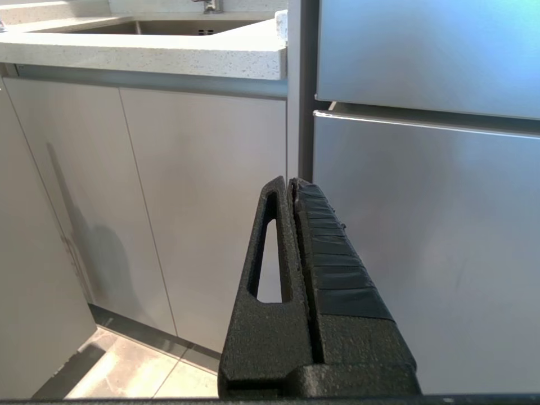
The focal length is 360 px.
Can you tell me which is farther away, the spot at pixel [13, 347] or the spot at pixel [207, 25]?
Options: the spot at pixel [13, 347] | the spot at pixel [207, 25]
the spot at pixel [207, 25]
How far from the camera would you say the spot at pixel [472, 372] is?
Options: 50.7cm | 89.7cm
50.7cm
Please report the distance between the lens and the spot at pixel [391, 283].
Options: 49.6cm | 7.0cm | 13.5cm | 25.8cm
49.6cm
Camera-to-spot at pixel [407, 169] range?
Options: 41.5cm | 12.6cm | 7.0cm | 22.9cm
41.5cm
